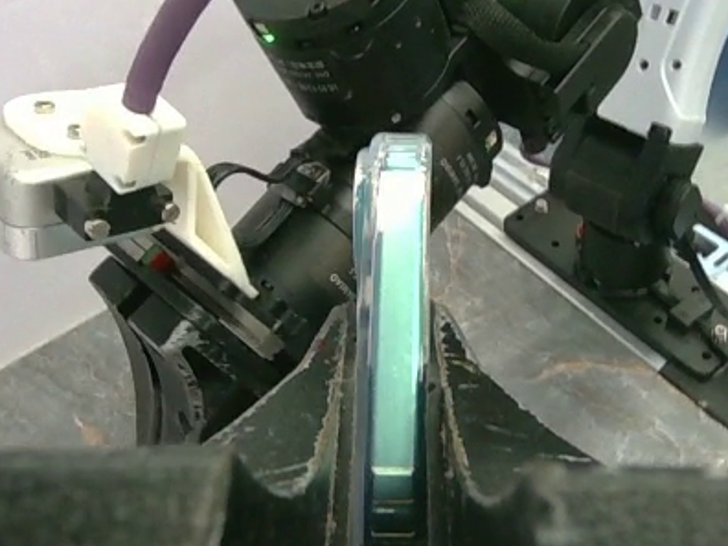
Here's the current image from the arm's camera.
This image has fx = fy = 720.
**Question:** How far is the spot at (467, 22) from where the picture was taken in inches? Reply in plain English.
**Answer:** The distance between the lens and the spot at (467, 22) is 9.2 inches.

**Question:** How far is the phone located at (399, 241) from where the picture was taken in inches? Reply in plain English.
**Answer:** The distance between the lens and the phone located at (399, 241) is 4.5 inches.

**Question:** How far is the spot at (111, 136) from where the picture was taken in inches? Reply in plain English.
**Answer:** The distance between the lens and the spot at (111, 136) is 6.2 inches.

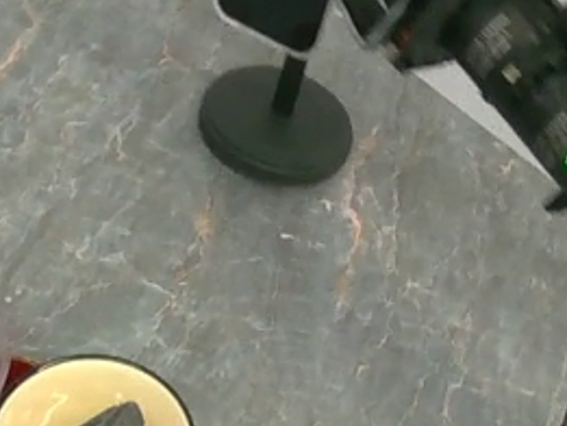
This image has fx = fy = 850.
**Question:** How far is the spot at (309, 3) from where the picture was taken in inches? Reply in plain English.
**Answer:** The distance between the lens and the spot at (309, 3) is 20.2 inches.

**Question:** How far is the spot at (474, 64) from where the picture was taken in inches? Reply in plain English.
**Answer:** The distance between the lens and the spot at (474, 64) is 17.0 inches.

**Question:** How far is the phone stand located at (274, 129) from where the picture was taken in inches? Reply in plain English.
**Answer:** The distance between the lens and the phone stand located at (274, 129) is 24.3 inches.

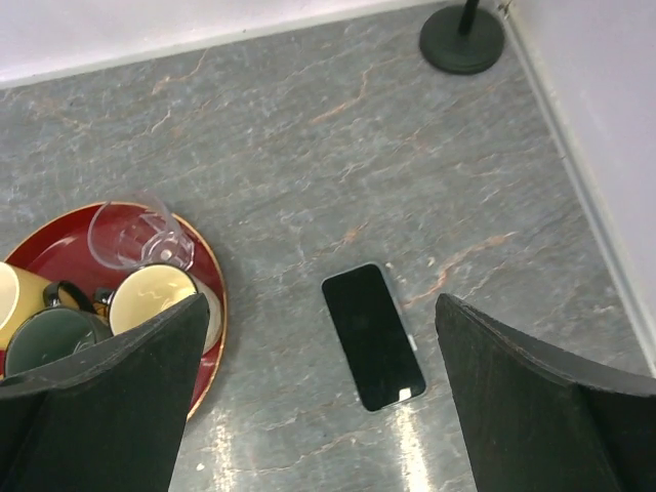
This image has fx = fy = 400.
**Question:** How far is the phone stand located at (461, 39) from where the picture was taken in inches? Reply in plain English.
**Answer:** The distance between the lens and the phone stand located at (461, 39) is 21.1 inches.

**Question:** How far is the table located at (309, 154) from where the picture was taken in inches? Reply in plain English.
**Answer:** The distance between the lens and the table located at (309, 154) is 20.2 inches.

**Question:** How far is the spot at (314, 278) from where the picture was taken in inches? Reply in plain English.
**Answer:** The distance between the lens and the spot at (314, 278) is 18.1 inches.

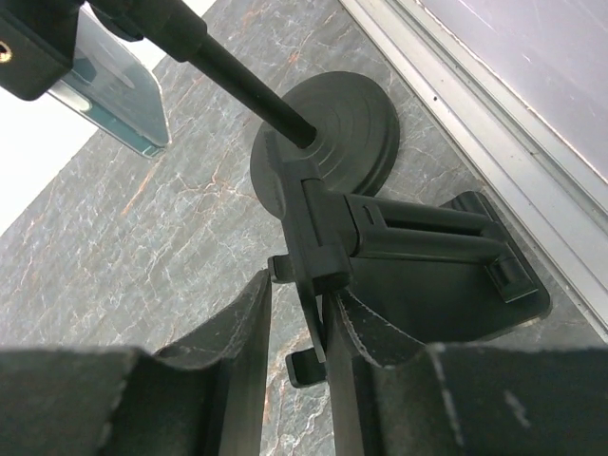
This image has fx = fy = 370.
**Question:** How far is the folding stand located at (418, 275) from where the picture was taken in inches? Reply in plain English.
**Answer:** The distance between the lens and the folding stand located at (418, 275) is 7.0 inches.

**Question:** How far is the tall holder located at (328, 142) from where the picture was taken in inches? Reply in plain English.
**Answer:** The distance between the lens and the tall holder located at (328, 142) is 9.4 inches.

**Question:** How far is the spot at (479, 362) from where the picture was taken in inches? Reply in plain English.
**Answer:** The distance between the lens and the spot at (479, 362) is 1.4 inches.

